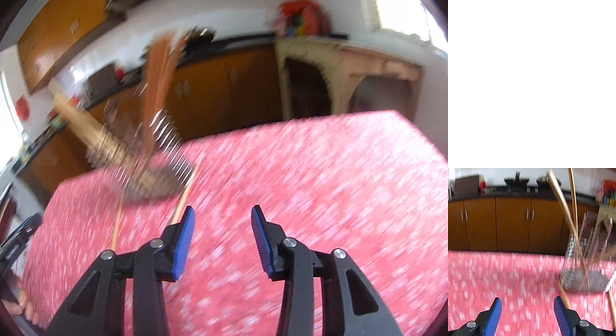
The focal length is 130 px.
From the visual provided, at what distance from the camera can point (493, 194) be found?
47.13 inches

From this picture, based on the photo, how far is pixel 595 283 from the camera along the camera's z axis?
281 mm

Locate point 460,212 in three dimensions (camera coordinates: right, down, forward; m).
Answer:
(-0.801, -0.479, 1.218)

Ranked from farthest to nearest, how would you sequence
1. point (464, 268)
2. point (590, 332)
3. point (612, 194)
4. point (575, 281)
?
point (612, 194) > point (464, 268) > point (575, 281) > point (590, 332)

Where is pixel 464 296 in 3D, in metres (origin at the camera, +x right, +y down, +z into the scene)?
(-0.144, 0.091, 0.228)

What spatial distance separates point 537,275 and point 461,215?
1.333m

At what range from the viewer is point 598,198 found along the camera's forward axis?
5.307 ft

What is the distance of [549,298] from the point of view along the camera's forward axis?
0.249 metres

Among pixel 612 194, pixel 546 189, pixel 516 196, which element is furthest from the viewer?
pixel 612 194

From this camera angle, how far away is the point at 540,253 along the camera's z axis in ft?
5.094

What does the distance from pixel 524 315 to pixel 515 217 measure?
1214 mm

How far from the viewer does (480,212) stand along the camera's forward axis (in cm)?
125.1

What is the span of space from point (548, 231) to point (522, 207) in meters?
0.401

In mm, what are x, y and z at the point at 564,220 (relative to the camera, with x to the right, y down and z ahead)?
(363, -357, 1338)

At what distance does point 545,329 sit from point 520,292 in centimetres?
9.9

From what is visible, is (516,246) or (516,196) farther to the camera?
(516,246)

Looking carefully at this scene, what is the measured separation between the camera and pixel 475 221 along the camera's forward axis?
1.297 meters

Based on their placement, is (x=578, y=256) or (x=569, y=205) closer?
(x=578, y=256)

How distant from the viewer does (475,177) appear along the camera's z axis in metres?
1.457

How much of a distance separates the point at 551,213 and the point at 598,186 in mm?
1113

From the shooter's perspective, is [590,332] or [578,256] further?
[578,256]

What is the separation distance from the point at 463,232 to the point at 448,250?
15.97 inches

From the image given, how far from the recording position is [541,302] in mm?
239
